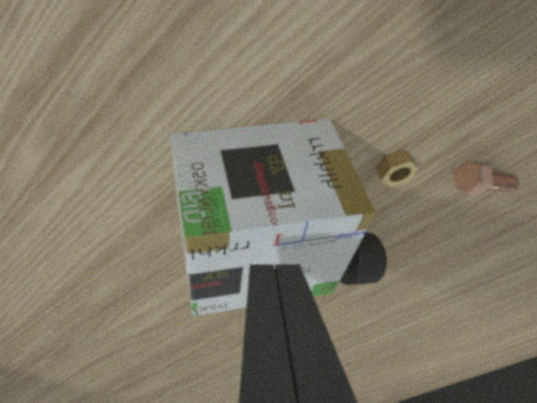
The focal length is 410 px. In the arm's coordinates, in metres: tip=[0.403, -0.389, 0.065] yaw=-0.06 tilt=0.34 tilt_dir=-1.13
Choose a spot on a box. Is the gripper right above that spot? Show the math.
Box: at (265, 207)
Spot straight below the gripper: (260, 233)
Offset right in the image: about 0.004 m
Offset up in the image: about 0.002 m
Image right, in the arm's axes = (cos(yaw), sin(yaw)) = (cos(-0.06), sin(-0.06)) = (0.998, -0.060)
Image up, in the arm's axes = (-sin(yaw), cos(yaw)) = (0.060, 0.998)
Move = offset right * image right + offset up * image up = 0.004 * (0.998, -0.060) + 0.002 * (0.060, 0.998) = (0.004, 0.002) m
Target = tip + move = (0.403, -0.389) + (0.004, 0.002) = (0.407, -0.387) m
Distance to move = sqrt(0.004^2 + 0.002^2) = 0.004 m
Lined up (within 0.02 m)? 0.004 < 0.02, so yes
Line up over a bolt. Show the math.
Bolt: at (482, 179)
Spot straight below the gripper: (260, 233)
Offset right in the image: about 0.126 m
Offset up in the image: about -0.042 m, ignoring height (the point only appears above the landing spot because of the viewpoint)
Image right, in the arm's axes = (cos(yaw), sin(yaw)) = (cos(-0.06), sin(-0.06)) = (0.998, -0.060)
Image up, in the arm's axes = (-sin(yaw), cos(yaw)) = (0.060, 0.998)
Move = offset right * image right + offset up * image up = 0.126 * (0.998, -0.060) + (-0.042) * (0.060, 0.998) = (0.123, -0.049) m
Target = tip + move = (0.403, -0.389) + (0.123, -0.049) = (0.526, -0.438) m
Distance to move = sqrt(0.123^2 + (-0.049)^2) = 0.132 m
Lined up before moving (within 0.02 m)? 0.132 >= 0.02, so no
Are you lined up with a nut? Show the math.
Nut: at (394, 163)
Spot straight below the gripper: (260, 233)
Offset right in the image: about 0.077 m
Offset up in the image: about -0.027 m, ignoring height (the point only appears above the landing spot because of the viewpoint)
Image right, in the arm's axes = (cos(yaw), sin(yaw)) = (cos(-0.06), sin(-0.06)) = (0.998, -0.060)
Image up, in the arm's axes = (-sin(yaw), cos(yaw)) = (0.060, 0.998)
Move = offset right * image right + offset up * image up = 0.077 * (0.998, -0.060) + (-0.027) * (0.060, 0.998) = (0.075, -0.032) m
Target = tip + move = (0.403, -0.389) + (0.075, -0.032) = (0.478, -0.421) m
Distance to move = sqrt(0.075^2 + (-0.032)^2) = 0.082 m
Lined up (within 0.02 m)? 0.082 >= 0.02, so no
